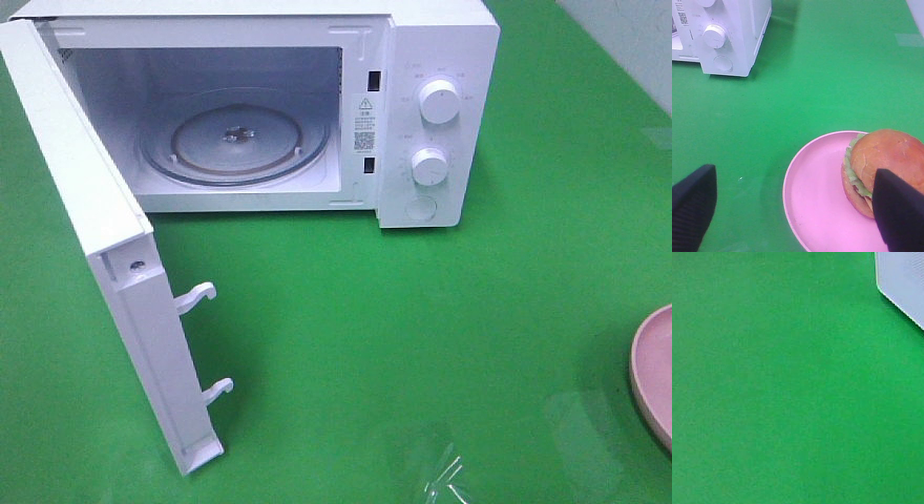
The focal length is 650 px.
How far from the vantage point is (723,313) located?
70.2 cm

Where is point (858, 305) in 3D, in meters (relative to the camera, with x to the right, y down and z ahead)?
(0.063, -0.076, 0.684)

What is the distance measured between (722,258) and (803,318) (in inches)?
6.36

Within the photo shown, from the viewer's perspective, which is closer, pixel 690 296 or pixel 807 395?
pixel 807 395

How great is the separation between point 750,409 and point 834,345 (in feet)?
0.36

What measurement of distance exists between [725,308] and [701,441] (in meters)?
0.19

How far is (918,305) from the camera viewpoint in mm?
619

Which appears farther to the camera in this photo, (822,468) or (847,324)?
(847,324)

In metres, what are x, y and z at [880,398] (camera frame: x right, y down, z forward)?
(0.073, 0.018, 0.579)

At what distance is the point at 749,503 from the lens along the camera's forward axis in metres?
0.52

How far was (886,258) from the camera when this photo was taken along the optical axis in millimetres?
634

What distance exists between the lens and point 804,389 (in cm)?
59.9

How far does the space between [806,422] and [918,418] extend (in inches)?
3.84

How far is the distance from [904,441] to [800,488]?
9.4cm

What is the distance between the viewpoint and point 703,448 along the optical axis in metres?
0.57

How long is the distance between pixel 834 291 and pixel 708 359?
0.16 metres

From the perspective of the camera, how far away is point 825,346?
640mm

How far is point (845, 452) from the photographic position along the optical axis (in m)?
0.54

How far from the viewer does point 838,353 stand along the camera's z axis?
2.069ft

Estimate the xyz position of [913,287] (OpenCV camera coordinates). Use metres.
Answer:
(0.109, -0.086, 0.613)
